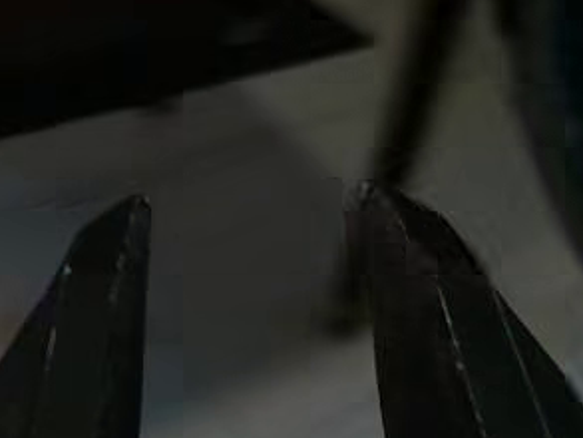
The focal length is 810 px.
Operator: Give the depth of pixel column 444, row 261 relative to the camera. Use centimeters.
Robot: 9.4cm.
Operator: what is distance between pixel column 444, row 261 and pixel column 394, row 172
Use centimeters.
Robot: 85.6cm.
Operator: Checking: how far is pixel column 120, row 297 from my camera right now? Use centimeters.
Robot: 8.6cm.
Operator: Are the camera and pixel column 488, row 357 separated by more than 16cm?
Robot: Nope.
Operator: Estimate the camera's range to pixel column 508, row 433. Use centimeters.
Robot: 7.4cm.
